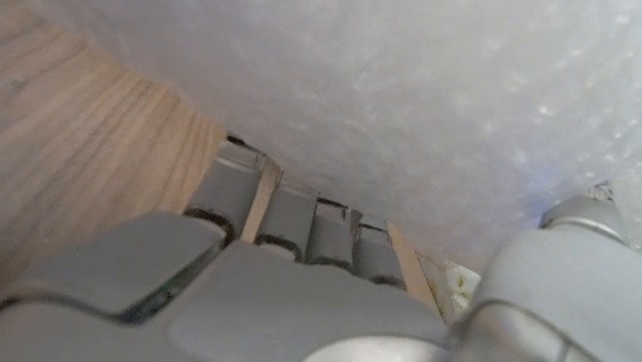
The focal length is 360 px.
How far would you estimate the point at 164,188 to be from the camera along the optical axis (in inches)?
7.57

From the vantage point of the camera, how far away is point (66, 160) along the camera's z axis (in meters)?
0.15

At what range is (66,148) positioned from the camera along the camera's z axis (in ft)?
0.52

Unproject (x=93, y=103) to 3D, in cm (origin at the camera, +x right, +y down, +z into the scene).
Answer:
(-10.9, -3.5, 18.7)

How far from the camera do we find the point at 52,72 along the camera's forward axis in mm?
176

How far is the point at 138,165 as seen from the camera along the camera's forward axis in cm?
18.7

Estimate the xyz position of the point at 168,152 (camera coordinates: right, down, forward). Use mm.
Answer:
(-84, -15, 213)

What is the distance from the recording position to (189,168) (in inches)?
8.66

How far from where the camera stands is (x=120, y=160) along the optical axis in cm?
17.9

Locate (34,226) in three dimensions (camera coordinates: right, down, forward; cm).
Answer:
(-9.4, 1.4, 13.0)

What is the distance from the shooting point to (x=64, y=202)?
0.14m

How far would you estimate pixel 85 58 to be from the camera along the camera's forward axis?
0.20 metres
